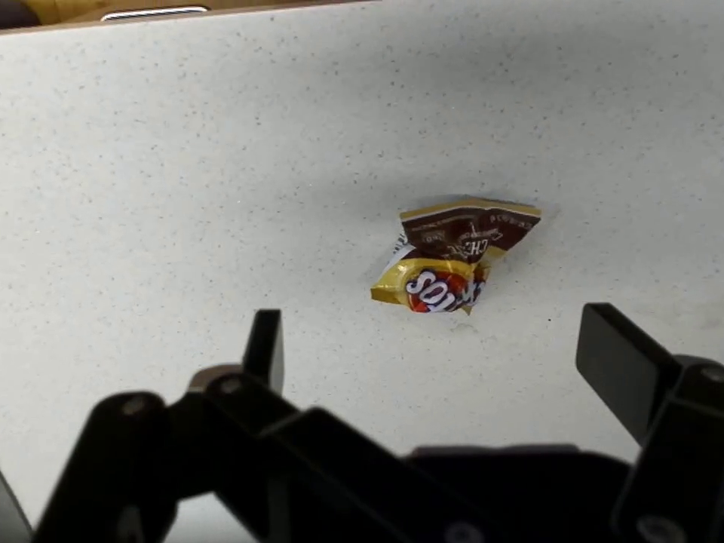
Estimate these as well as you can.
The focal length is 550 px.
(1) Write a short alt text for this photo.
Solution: A black gripper reaches toward a small crumpled snack packet on a speckled white surface.
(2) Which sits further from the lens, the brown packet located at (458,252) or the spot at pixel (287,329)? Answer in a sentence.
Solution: Comparing how far the spot at pixel (287,329) and the brown packet located at (458,252) are from the camera, the farther is the spot at pixel (287,329).
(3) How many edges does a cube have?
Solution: A cube has twelve edges.
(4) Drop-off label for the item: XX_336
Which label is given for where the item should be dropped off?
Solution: XX_336
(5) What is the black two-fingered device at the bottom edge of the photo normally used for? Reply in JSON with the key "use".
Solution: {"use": "gripping and picking up objects"}
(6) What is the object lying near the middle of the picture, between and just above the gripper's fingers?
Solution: a crumpled brown and gold wrapper
